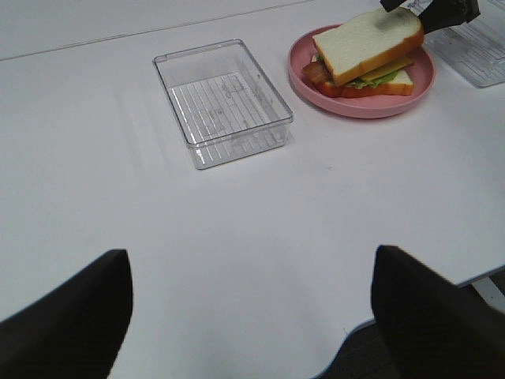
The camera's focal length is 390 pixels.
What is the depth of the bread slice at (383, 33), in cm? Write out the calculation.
True size ≈ 13.4 cm
Opposite edges: (324, 62), (417, 17)
Size in the image = √((417 - 324)² + (62 - 17)²) = 103 px
Depth = focal length × true size / size in the image = 390 × 13.4 / 103 = 50.7 cm
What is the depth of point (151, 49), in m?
0.647
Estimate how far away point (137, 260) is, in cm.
39.4
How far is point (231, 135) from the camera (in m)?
0.445
